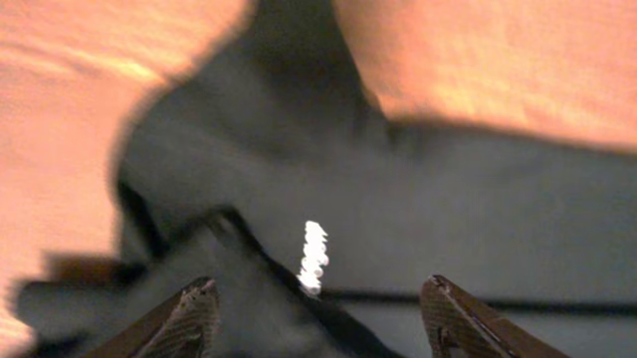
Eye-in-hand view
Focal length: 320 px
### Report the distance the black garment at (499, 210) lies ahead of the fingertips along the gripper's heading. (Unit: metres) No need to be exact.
~0.13 m.

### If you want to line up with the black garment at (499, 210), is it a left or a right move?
Right.

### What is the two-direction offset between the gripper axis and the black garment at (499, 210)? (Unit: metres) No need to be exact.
Right: 0.13 m / down: 0.05 m.

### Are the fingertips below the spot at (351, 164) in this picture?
Yes.

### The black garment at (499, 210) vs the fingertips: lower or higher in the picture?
Higher.

